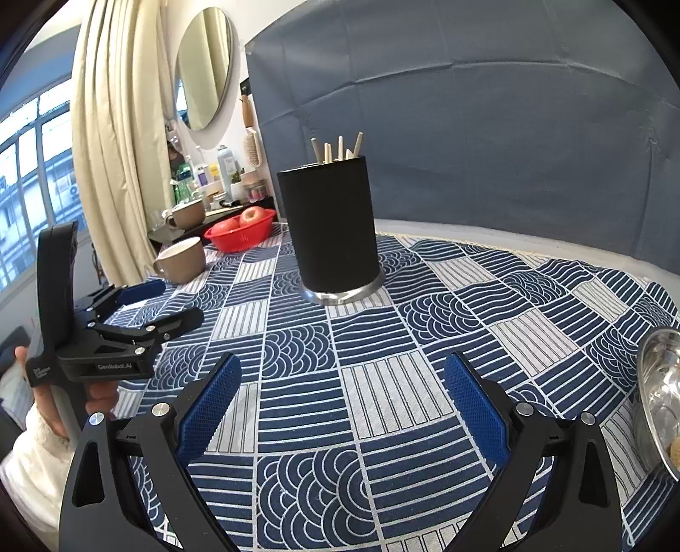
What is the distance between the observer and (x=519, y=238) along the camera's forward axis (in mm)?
374

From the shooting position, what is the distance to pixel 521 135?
29.4cm

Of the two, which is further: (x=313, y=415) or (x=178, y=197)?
(x=178, y=197)

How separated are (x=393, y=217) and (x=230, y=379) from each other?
51.1 centimetres

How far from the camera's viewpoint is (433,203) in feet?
1.53

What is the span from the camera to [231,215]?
69.2 cm

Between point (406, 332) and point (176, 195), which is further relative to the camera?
point (176, 195)

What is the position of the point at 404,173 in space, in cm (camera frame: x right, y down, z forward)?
(12.8, -21.5, 47.5)

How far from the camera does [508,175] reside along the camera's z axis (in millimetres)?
345

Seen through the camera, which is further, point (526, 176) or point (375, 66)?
point (375, 66)

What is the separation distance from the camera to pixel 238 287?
0.40 metres

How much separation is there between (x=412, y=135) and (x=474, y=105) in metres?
0.14

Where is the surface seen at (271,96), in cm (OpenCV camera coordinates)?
(-18.7, -51.7, 57.5)

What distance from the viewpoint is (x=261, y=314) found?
1.050 feet

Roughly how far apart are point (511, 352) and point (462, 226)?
0.32 m

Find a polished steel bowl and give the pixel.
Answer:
(661, 395)

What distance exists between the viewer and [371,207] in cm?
30.0

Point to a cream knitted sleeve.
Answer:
[30,463]

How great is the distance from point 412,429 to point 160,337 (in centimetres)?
18.6
